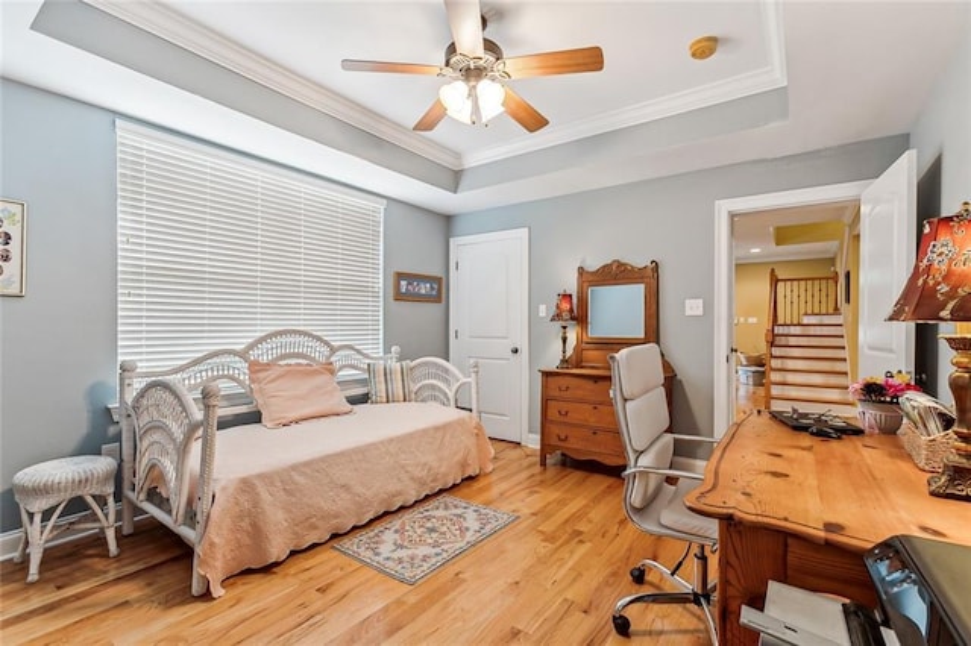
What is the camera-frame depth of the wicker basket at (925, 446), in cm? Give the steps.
Edges: (897, 435), (951, 445)
Physical size across the view ≈ 14.9 cm
Apparent size = √((951 − 897)² + (445 − 435)²) = 55 px
Focal length ≈ 450 px
Depth = focal length × physical size / apparent size = 450 × 14.9 / 55 = 121.9 cm
